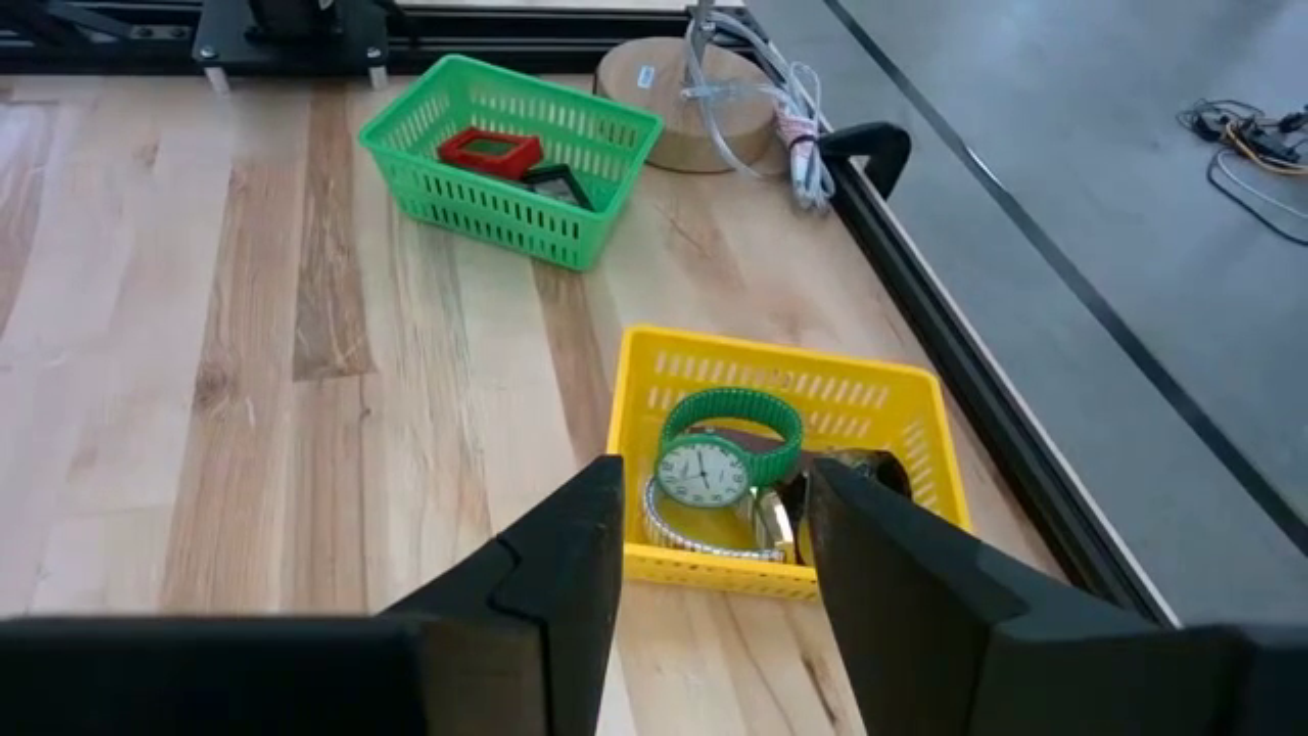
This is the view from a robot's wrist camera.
Edge to edge, the round-faced watch seen at [710, 471] spans 6.2 centimetres.
The distance from the camera to the yellow basket seen at [869, 401] is 33.5 centimetres.
Comparing the round-faced watch seen at [710, 471] with the green basket seen at [597, 133], the nearer to the camera is the round-faced watch.
